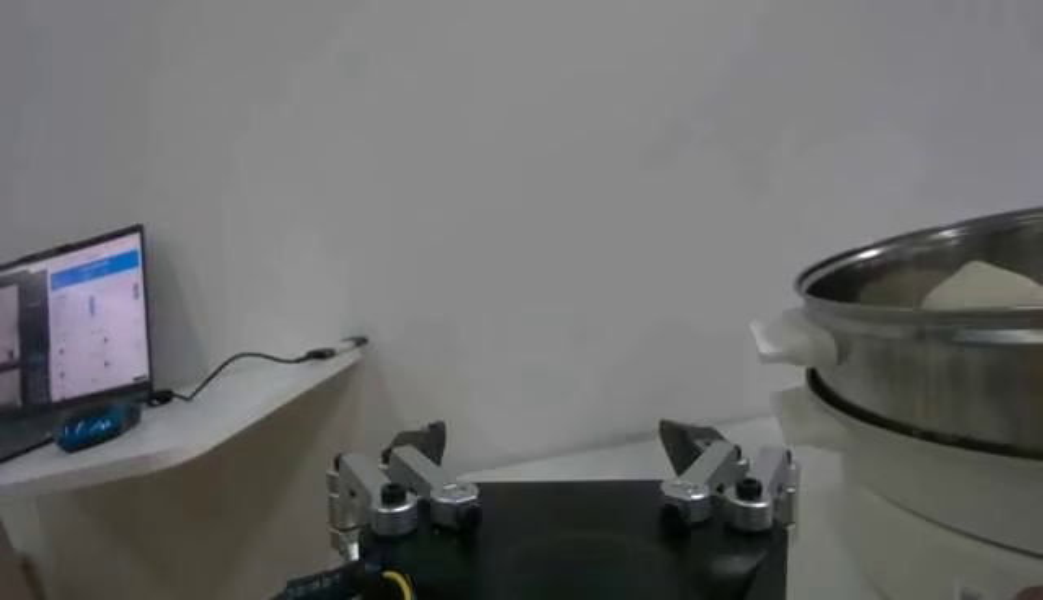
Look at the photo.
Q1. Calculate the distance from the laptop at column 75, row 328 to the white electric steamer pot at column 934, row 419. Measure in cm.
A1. 98.1 cm

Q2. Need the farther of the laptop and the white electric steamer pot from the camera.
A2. The laptop

